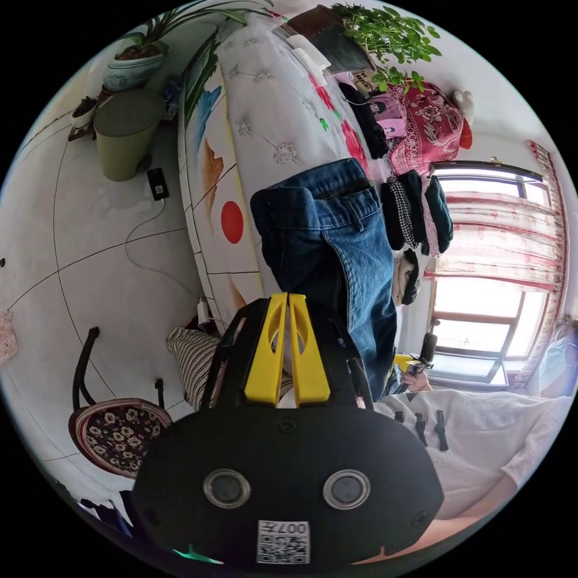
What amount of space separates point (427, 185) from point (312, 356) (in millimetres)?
745

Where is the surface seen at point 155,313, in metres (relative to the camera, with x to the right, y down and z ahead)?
(-0.669, 0.097, 0.662)

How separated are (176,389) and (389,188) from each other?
57.27 inches

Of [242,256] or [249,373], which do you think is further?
[242,256]

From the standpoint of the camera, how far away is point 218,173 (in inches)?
12.31

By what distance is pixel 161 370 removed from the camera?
667 millimetres

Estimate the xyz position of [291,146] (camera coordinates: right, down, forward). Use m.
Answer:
(-0.001, -0.211, 0.189)

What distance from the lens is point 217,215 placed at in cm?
36.9

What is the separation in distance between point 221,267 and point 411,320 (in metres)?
2.570

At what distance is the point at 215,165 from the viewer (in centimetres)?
30.9

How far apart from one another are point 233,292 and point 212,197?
254 millimetres

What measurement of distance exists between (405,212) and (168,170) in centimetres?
118.9

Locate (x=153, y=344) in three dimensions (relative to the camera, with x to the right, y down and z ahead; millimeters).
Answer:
(-687, 250, 649)

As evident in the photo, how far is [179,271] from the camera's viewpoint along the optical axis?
29.67 inches

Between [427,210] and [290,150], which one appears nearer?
[290,150]

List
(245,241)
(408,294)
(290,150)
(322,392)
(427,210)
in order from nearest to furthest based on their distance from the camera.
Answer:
(322,392) → (290,150) → (245,241) → (427,210) → (408,294)

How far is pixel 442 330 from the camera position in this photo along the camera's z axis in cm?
198.9

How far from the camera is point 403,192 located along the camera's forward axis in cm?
53.3

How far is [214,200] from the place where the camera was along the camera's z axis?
35.7 centimetres

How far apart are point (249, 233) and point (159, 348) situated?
79.7 cm

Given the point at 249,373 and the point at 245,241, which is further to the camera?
the point at 245,241

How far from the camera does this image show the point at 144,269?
614 millimetres

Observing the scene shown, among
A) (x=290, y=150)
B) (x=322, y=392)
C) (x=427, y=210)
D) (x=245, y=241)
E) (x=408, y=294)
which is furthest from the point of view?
(x=408, y=294)
